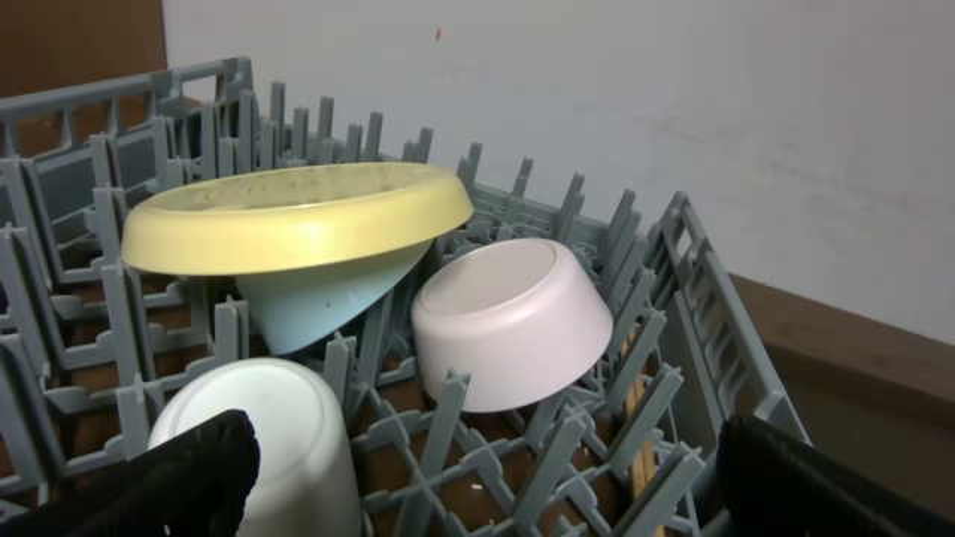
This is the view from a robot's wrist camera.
If we cropped this photo down to only its left half, would the part of the yellow plate seen at (317, 215) still be in it?
Options: no | yes
Answer: yes
Would cropping away the right half of this picture keep the part of the yellow plate seen at (317, 215) in view?
Options: no | yes
Answer: yes
